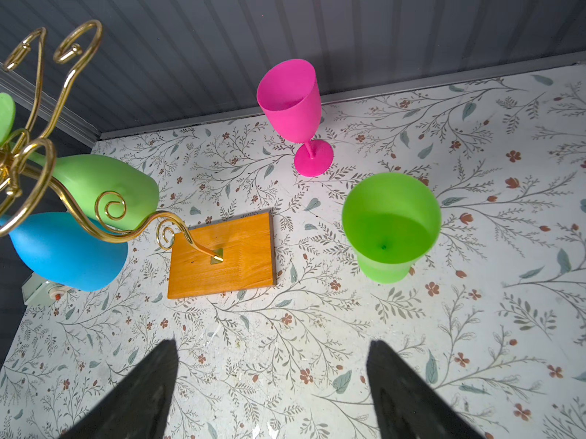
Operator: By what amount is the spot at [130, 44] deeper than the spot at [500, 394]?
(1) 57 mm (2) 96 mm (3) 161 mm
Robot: 3
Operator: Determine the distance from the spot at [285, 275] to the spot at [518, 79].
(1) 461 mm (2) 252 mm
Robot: 1
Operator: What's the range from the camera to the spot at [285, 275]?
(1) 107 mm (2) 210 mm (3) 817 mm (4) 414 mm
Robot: 4
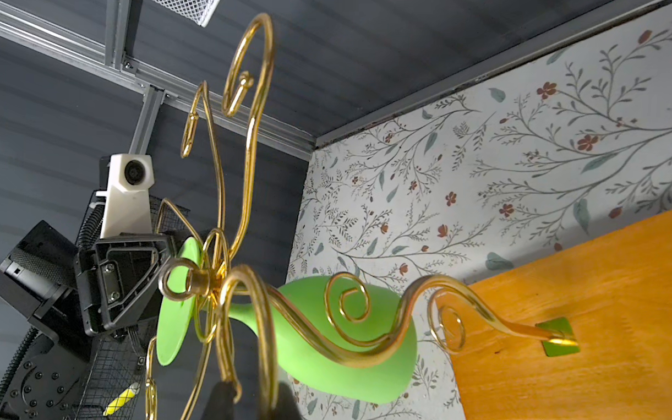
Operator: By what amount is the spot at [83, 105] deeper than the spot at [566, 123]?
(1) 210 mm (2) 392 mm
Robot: 1
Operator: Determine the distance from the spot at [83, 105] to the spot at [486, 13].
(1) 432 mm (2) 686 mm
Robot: 2
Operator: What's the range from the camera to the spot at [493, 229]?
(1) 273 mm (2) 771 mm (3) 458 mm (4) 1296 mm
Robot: 3
